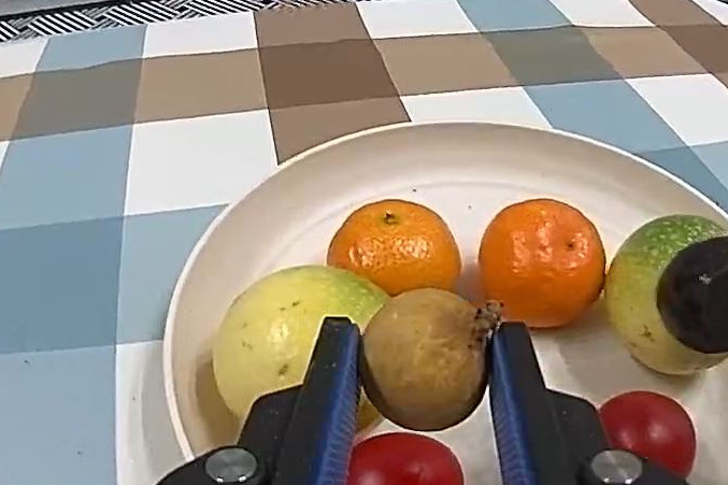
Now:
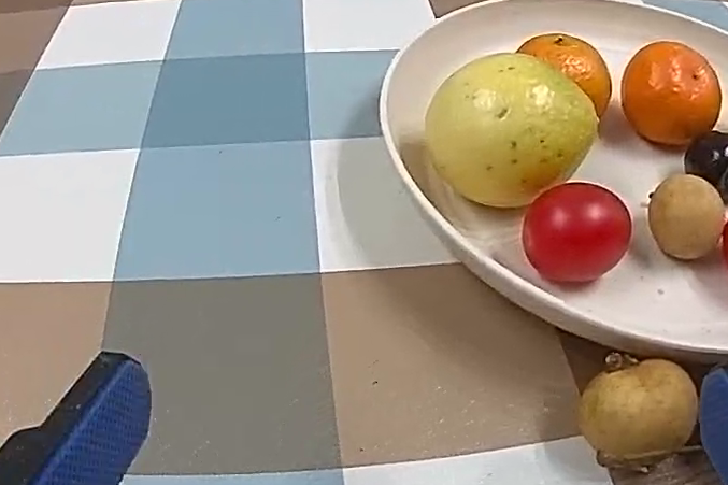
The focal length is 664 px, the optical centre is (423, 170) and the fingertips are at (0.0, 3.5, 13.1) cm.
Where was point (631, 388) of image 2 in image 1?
out of view
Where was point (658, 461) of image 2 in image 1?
out of view
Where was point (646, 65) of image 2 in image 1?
[507, 237]
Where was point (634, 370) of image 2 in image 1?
out of view
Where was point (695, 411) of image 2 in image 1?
out of view
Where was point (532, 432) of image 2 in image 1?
out of view
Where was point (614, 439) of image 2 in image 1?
out of view
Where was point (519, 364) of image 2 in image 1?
out of view
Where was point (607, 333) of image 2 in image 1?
out of view
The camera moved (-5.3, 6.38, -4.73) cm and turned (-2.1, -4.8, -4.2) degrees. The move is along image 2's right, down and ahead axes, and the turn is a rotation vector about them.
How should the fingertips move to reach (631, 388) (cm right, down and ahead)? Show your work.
Match in image 1: out of view, so can't triangulate
Estimated depth ~ 17.0 cm
Right of the camera ~ 5.7 cm
Down from the camera ~ 6.0 cm
From the fingertips = (right, down, depth) - fingertips = (5.7, 6.0, 17.0) - (0.0, 3.5, 13.1) = (5.7, 2.5, 3.9) cm
If I closed now, would that point be between the fingertips? no
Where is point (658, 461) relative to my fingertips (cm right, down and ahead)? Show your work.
Match in image 1: out of view, so can't triangulate
Estimated depth ~ 17.0 cm
Right of the camera ~ 6.8 cm
Down from the camera ~ 8.4 cm
From the fingertips = (right, down, depth) - fingertips = (6.8, 8.4, 17.0) - (0.0, 3.5, 13.1) = (6.8, 4.9, 3.9) cm
If I closed now, would that point be between the fingertips? no
